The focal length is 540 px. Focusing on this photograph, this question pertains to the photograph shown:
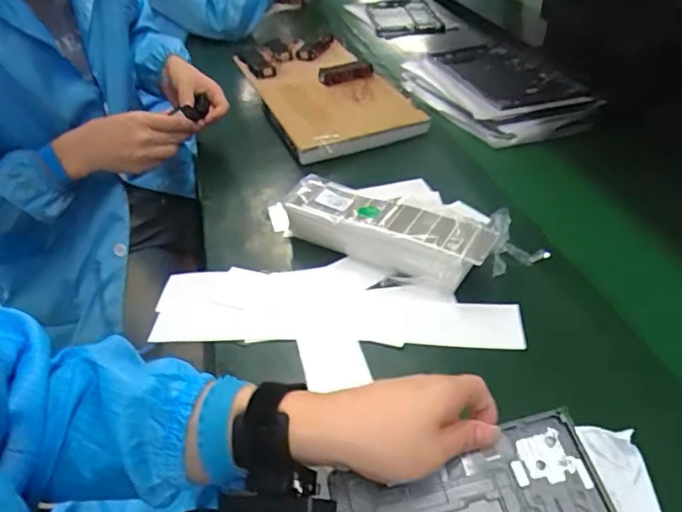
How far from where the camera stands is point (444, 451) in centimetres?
33.4

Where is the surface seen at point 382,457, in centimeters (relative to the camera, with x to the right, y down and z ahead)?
(2.5, 12.0, 32.1)

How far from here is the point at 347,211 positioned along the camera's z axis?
2.047 feet

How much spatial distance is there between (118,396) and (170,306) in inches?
10.92

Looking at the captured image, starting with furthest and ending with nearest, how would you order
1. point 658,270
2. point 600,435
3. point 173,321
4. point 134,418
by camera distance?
point 658,270 → point 173,321 → point 600,435 → point 134,418

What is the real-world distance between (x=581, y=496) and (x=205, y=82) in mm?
745

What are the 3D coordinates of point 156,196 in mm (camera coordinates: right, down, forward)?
(-323, -104, 946)

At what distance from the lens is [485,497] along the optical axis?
0.34 metres

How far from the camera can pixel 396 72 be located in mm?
1064

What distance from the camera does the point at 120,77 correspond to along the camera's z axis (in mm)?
865

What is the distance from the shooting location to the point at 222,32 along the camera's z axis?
126.0cm

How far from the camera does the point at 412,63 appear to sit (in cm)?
104.6

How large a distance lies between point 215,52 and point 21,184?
0.67 meters

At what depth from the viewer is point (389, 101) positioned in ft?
2.95

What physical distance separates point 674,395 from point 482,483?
211mm

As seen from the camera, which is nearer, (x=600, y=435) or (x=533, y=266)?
(x=600, y=435)

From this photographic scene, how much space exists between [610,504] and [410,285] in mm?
286

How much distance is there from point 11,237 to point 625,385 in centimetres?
85.1

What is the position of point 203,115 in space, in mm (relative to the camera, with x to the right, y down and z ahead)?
(-202, -206, 796)

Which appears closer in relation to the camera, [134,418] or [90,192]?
[134,418]

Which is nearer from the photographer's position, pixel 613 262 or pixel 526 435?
pixel 526 435

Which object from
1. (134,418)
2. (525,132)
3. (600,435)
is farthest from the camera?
(525,132)

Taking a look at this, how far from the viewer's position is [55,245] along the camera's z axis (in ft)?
2.79
